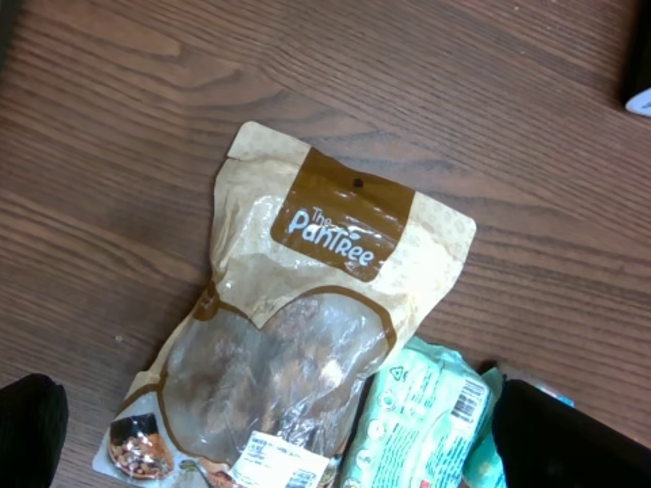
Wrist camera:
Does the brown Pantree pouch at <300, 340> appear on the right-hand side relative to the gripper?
yes

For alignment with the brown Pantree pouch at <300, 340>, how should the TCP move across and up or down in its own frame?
It's 1.5 centimetres right and 8.5 centimetres down.

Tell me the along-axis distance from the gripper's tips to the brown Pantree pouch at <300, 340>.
About 12.7 centimetres, forward only.

